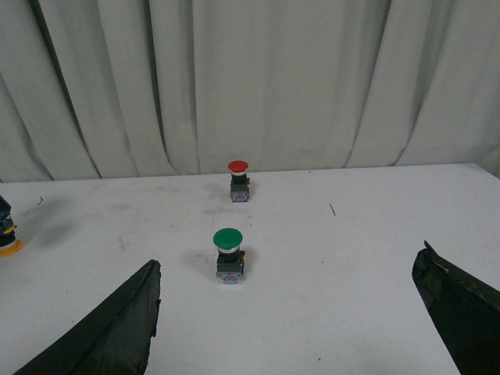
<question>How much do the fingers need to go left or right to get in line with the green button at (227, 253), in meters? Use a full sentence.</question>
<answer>The side-to-side move that centers the gripper on the green button at (227, 253) is 0.038 meters left.</answer>
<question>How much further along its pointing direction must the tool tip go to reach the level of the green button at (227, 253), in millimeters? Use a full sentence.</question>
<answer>Looking down the gripper's axis, the fingertips are behind the green button at (227, 253) by 226 millimeters.</answer>
